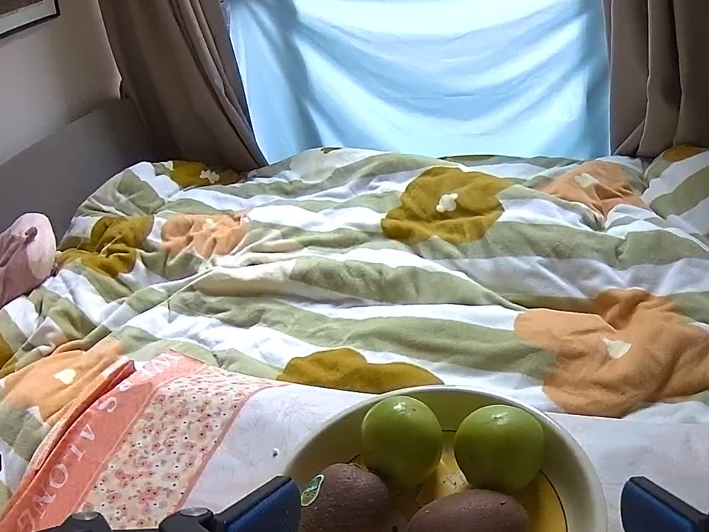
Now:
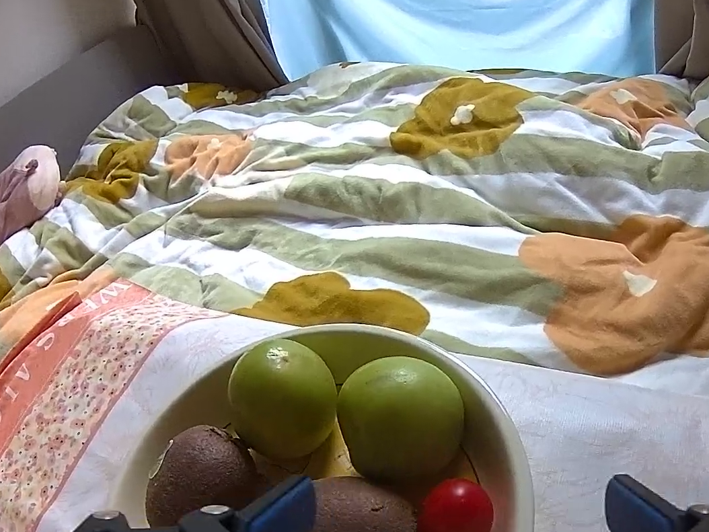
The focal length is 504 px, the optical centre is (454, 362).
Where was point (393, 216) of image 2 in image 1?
[394, 297]
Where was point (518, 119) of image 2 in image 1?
[499, 207]
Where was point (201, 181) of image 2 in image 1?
[200, 260]
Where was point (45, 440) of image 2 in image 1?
[133, 492]
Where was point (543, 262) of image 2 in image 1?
[536, 335]
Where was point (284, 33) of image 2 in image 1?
[263, 115]
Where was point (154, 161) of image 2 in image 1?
[150, 238]
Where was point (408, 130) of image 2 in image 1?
[397, 217]
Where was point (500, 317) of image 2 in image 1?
[504, 382]
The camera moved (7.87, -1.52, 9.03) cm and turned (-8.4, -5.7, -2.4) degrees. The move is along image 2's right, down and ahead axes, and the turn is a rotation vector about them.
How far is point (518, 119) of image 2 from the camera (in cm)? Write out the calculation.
Same point in image 1: (499, 207)
Lens distortion: too large to triangulate
Depth ≈ 72.6 cm
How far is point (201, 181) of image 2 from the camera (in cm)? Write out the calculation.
Same point in image 1: (200, 260)
Lens distortion: too large to triangulate
Depth ≈ 89.0 cm
